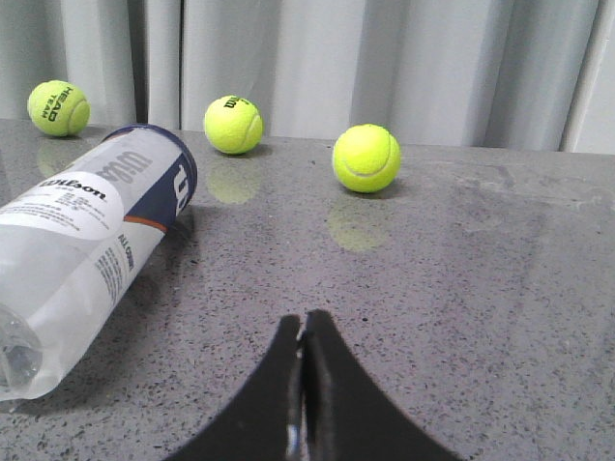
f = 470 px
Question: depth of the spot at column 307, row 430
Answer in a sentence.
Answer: The estimated depth of the spot at column 307, row 430 from the camera is 10.1 cm.

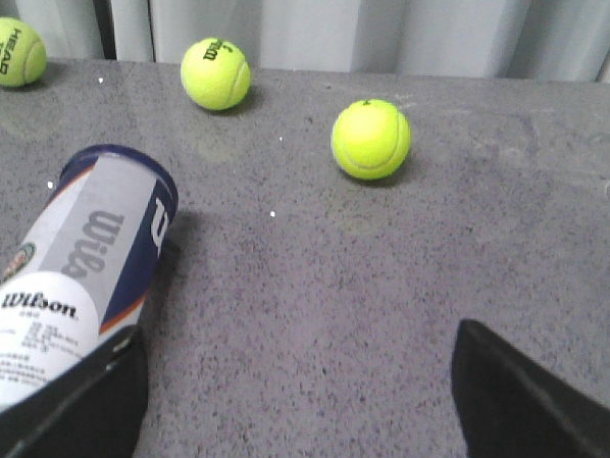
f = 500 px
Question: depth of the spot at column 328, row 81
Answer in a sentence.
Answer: The estimated depth of the spot at column 328, row 81 from the camera is 58.4 cm.

